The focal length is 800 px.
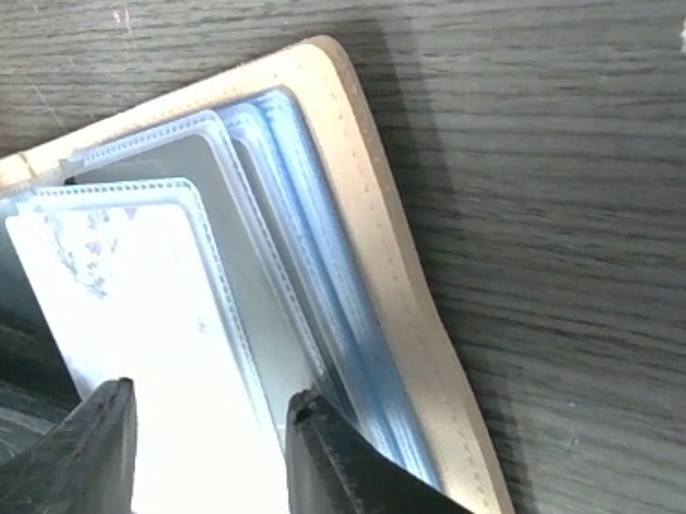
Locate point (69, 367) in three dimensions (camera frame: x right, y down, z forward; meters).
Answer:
(-0.065, 0.026, 0.181)

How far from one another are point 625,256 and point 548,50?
0.03 meters

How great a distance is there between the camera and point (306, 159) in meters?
0.12

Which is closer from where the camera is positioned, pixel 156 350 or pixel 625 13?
pixel 625 13

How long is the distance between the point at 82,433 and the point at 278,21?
0.07 m

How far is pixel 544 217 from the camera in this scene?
11.7 centimetres

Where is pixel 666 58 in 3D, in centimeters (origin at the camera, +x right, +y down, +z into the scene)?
(3.7, -2.3, 10.0)

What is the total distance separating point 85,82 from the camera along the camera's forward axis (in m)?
0.17

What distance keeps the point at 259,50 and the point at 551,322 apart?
64mm

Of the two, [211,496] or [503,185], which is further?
[211,496]

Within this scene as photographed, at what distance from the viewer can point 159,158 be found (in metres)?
0.14

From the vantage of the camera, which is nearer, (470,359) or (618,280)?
(618,280)

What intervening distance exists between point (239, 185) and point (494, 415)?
0.188 feet

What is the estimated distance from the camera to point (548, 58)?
0.11 m

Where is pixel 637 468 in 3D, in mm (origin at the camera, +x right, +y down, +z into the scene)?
(43, 32, 125)

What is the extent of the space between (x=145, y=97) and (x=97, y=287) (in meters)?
0.04

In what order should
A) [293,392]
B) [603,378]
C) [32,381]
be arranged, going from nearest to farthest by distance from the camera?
[603,378]
[293,392]
[32,381]

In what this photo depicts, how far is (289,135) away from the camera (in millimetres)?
124

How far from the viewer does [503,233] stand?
0.401ft

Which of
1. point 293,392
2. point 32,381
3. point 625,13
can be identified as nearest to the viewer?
point 625,13

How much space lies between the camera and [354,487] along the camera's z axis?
3.64 inches

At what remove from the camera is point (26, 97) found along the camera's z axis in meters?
0.19

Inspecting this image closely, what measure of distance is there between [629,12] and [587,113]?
13mm
